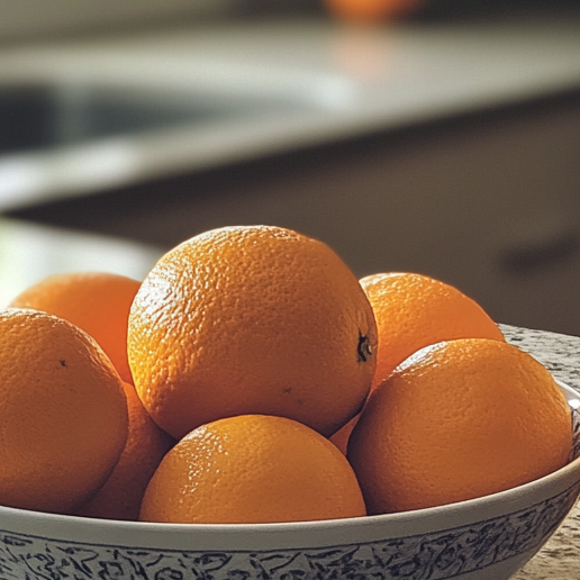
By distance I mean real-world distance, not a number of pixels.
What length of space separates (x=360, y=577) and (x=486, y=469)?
0.22 feet

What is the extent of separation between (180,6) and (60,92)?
729 millimetres

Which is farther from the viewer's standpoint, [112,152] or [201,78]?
[201,78]

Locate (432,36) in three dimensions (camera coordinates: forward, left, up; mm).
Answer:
(3118, -273, 487)

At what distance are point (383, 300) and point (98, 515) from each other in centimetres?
16

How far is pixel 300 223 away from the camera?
2.15 metres

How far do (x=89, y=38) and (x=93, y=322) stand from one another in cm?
250

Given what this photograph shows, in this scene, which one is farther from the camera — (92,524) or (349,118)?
(349,118)

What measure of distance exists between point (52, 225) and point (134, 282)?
1.16 m

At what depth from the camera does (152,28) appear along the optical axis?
326 centimetres

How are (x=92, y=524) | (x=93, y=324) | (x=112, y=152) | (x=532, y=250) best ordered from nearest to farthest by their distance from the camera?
(x=92, y=524) < (x=93, y=324) < (x=112, y=152) < (x=532, y=250)

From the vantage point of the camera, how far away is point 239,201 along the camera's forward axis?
204 centimetres

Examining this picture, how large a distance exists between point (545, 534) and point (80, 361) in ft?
0.59

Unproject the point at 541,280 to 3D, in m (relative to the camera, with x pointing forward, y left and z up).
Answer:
(2.63, -0.41, 0.02)

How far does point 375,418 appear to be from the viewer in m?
0.60

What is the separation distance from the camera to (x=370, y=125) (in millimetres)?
2169

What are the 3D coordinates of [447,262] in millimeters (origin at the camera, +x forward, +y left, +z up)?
(2436, -237, 41)

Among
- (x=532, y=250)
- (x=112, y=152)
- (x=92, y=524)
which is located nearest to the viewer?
(x=92, y=524)

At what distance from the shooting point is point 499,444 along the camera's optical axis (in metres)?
0.58

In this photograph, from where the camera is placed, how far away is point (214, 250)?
2.01 feet

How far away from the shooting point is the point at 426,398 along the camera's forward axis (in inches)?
23.1

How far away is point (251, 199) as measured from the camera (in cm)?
206
